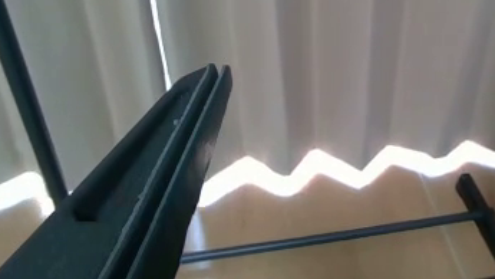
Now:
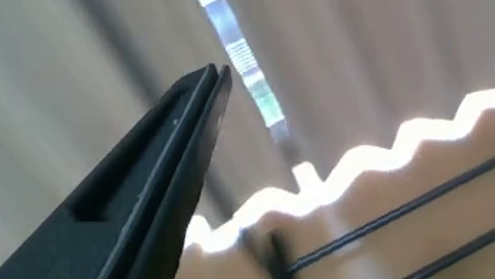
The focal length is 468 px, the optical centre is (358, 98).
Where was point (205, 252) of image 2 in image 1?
[41, 211]
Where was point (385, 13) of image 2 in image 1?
[331, 36]
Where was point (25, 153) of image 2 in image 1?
out of view
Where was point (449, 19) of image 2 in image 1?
[394, 68]
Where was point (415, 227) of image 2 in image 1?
[275, 268]
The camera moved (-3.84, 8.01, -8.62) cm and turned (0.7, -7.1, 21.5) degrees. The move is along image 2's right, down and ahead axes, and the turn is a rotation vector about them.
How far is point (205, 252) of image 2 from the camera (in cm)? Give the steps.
Match in image 1: (41, 211)
Lens distortion: small
Without the rotation = (41, 211) rotated by (-0.7, 7.1, -21.5) degrees = (176, 301)
Shift in y = 301 - 252 = 49 px
Pixels from centre = 301 - 98 = 203 px
Depth = (focal length * move down - pixels from centre * move ahead) / shift = (468 * 8.01 - 203 * (-8.62)) / 49 = (3748.68 - (-1749.86)) / 49 = 5498.54 / 49 = 112.2 cm
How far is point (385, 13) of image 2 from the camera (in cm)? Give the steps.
Match in image 1: (331, 36)
Lens distortion: small
Without the rotation = (331, 36) rotated by (-0.7, 7.1, -21.5) degrees = (368, 45)
Shift in y = 45 - 13 = 32 px
Pixels from centre = 45 - 98 = -53 px
Depth = (focal length * move down - pixels from centre * move ahead) / shift = (468 * 8.01 - (-53) * (-8.62)) / 32 = (3748.68 - 456.86) / 32 = 3291.82 / 32 = 102.9 cm
